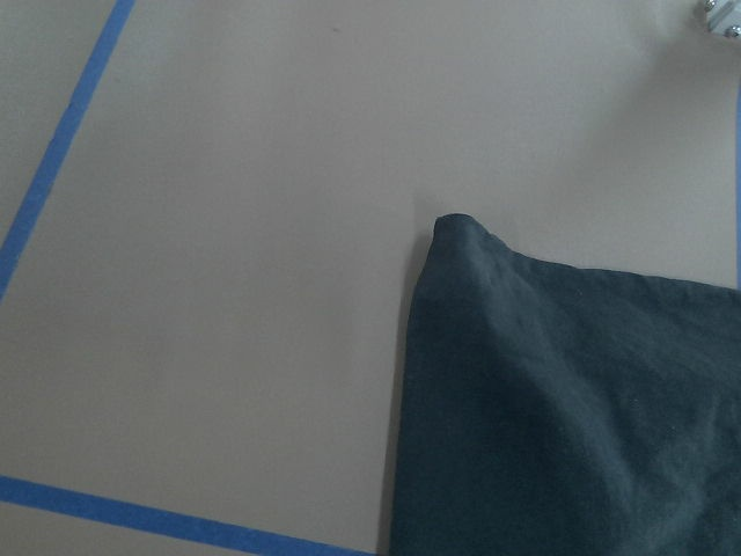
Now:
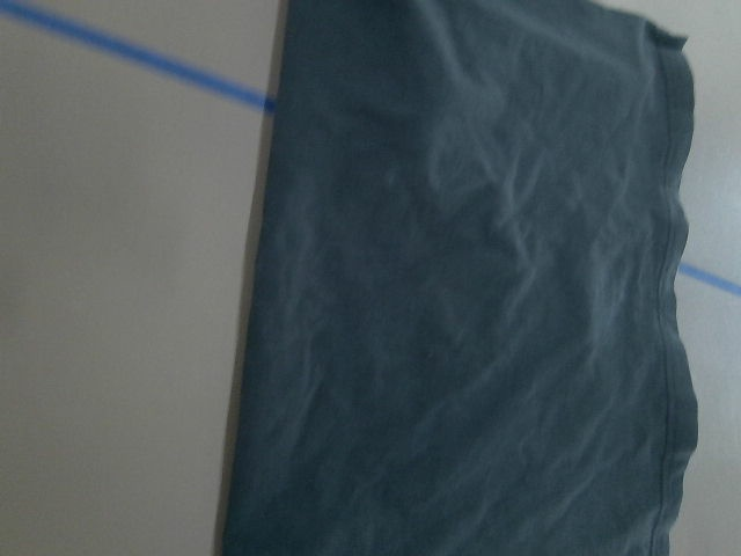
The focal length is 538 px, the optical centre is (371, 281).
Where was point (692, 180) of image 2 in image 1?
out of view
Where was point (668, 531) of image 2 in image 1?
out of view
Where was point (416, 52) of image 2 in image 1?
[564, 477]
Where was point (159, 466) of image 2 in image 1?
out of view
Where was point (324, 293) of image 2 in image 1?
out of view
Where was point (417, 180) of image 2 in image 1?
out of view
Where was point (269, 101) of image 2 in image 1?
out of view
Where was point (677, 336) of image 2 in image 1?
out of view
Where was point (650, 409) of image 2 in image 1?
out of view
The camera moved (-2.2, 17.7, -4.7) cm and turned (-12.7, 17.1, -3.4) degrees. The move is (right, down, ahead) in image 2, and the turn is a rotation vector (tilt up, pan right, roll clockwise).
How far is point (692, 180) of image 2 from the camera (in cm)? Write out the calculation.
Match in image 1: out of view, so can't triangulate
Depth ≈ 47.8 cm
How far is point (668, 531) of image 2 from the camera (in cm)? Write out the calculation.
Match in image 1: out of view, so can't triangulate
Depth ≈ 42.6 cm
